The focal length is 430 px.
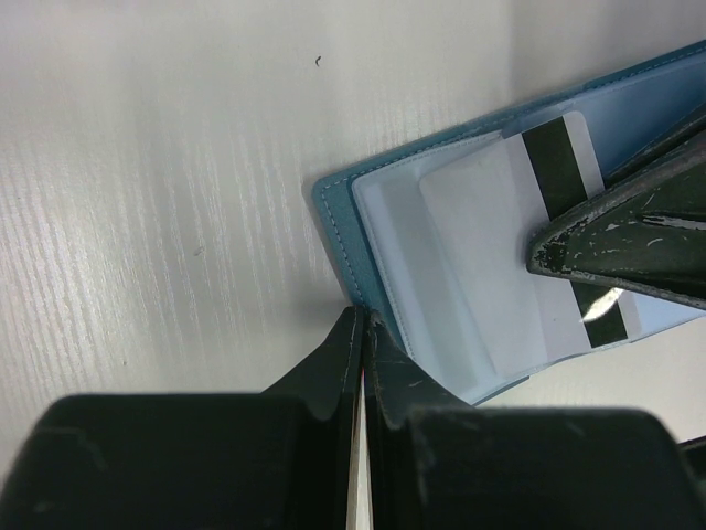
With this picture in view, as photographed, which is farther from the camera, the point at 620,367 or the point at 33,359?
the point at 620,367

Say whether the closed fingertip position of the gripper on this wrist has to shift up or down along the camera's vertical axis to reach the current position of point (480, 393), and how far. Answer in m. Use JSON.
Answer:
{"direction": "down", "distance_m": 0.029}

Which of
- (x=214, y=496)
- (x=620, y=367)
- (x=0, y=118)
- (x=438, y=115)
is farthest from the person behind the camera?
(x=620, y=367)

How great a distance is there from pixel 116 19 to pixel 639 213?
0.516 ft

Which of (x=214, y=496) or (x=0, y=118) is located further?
(x=0, y=118)

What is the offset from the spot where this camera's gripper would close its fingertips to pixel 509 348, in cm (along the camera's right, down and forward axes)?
(5.5, 1.1, 0.9)

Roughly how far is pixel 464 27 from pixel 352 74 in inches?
1.64

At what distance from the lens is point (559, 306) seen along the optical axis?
0.155 meters

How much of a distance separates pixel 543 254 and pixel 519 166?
3.0 cm

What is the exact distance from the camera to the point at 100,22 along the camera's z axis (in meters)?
0.114

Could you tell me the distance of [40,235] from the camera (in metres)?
0.120

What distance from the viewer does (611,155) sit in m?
0.151

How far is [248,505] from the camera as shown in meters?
0.029

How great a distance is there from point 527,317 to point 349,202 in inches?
3.04

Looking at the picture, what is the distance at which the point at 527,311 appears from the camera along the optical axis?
6.12 inches

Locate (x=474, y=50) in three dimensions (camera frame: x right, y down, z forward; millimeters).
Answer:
(39, -72, 142)

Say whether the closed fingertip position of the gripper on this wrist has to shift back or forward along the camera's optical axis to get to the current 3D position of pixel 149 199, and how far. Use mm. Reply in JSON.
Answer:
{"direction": "back", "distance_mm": 23}

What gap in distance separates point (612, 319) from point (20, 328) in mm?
194

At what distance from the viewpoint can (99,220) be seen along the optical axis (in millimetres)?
124

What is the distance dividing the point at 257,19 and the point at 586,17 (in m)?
0.114

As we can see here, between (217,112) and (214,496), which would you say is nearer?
(214,496)

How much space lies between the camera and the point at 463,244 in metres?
0.147

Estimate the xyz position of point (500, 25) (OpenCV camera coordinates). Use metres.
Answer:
(0.047, -0.080, 0.143)

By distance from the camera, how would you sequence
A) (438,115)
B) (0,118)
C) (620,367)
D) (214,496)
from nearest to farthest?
(214,496)
(0,118)
(438,115)
(620,367)

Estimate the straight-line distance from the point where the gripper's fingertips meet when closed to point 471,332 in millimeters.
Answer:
41

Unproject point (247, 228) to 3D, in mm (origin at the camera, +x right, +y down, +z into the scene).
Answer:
(-35, -12, 135)

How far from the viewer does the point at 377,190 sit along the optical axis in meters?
0.139
